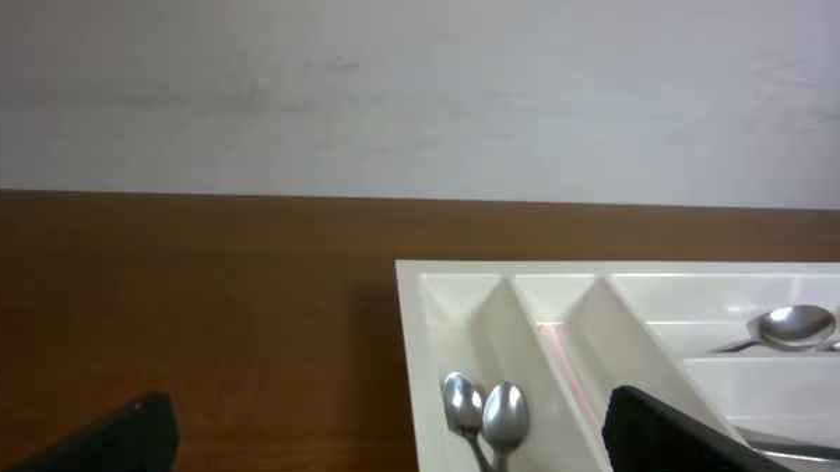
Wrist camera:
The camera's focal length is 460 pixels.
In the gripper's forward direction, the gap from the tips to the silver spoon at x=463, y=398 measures 0.156 m.
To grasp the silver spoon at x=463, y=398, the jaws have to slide right.
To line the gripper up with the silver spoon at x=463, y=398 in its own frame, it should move 0.046 m to the right and 0.147 m down.
